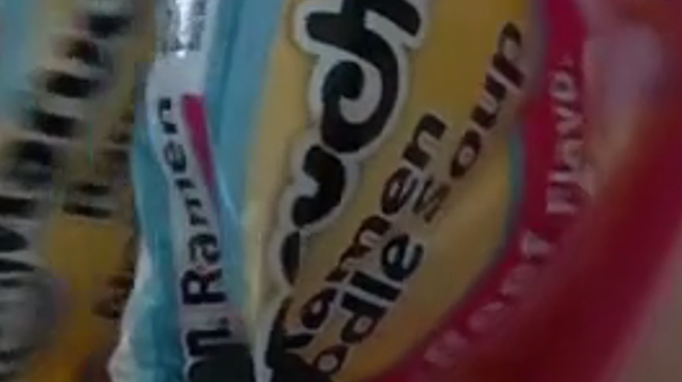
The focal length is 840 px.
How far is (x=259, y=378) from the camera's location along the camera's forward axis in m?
0.093

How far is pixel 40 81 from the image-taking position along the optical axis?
12.3cm

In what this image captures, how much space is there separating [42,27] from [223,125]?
0.144 feet

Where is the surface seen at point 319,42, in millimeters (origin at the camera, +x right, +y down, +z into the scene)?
(-3, -17, 99)

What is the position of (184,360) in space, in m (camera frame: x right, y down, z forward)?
(-0.019, 0.020, 0.099)

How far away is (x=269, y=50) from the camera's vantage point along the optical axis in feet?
0.320

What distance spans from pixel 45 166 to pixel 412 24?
0.195 feet

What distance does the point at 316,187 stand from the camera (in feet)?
0.329

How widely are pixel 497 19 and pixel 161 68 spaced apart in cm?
4.7

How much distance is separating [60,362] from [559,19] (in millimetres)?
94

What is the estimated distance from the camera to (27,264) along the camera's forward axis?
0.128 m

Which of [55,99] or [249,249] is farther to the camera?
[55,99]

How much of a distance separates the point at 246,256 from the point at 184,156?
14 mm

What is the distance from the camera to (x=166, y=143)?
98 millimetres

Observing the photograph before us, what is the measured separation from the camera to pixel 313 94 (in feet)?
0.323

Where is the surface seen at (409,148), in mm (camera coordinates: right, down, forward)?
(8, -5, 110)

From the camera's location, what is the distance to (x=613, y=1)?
0.467ft

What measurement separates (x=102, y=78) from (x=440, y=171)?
5.2 centimetres

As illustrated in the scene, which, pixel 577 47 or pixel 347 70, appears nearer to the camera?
pixel 347 70

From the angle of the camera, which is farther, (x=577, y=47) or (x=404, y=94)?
(x=577, y=47)

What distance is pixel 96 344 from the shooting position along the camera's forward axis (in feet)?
0.445
